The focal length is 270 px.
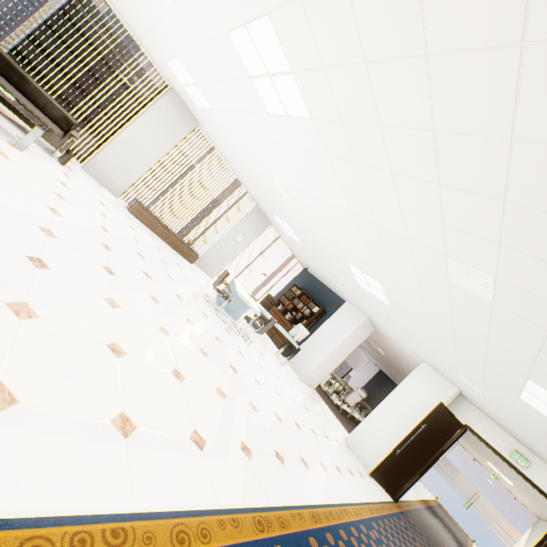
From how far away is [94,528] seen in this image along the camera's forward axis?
1.26 metres

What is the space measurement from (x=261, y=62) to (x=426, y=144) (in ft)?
6.90

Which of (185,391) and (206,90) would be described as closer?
(185,391)

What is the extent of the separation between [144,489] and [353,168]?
3391 mm

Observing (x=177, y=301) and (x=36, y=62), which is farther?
(x=36, y=62)

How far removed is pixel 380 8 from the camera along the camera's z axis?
64.9 inches

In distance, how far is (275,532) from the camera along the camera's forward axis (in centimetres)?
226

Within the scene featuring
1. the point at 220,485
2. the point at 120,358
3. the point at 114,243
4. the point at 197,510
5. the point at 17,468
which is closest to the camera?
the point at 17,468

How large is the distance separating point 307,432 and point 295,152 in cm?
487

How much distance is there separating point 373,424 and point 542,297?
615 cm

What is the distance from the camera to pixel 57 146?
5.26 metres

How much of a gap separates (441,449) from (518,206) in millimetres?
6996

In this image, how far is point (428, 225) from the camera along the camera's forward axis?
112 inches

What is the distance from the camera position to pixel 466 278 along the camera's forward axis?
3.02m

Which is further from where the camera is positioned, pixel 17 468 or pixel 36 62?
pixel 36 62

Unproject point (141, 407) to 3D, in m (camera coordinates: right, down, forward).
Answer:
(-1.02, 1.04, 2.12)

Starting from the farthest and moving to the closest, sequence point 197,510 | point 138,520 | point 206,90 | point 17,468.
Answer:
point 206,90, point 197,510, point 138,520, point 17,468

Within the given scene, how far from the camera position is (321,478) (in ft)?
13.0

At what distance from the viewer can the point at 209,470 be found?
2197 millimetres

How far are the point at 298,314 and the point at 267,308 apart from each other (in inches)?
56.1

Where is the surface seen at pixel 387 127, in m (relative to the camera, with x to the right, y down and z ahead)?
(0.96, -1.23, 2.31)

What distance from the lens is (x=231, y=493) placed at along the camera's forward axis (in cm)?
219

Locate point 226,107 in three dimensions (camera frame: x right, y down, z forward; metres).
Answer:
(-0.83, -2.98, 4.90)
